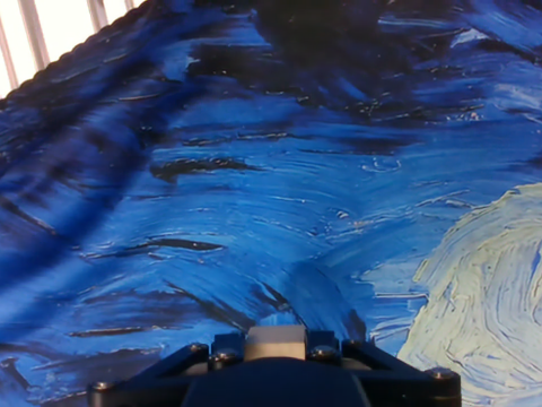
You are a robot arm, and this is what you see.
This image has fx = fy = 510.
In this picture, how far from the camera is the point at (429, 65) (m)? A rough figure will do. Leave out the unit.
0.30
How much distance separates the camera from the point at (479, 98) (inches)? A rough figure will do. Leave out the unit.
12
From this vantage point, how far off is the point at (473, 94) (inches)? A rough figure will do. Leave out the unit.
12
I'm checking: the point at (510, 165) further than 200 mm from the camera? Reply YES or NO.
YES
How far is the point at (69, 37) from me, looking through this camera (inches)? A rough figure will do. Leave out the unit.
12
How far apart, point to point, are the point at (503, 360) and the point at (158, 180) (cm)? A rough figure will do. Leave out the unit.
24
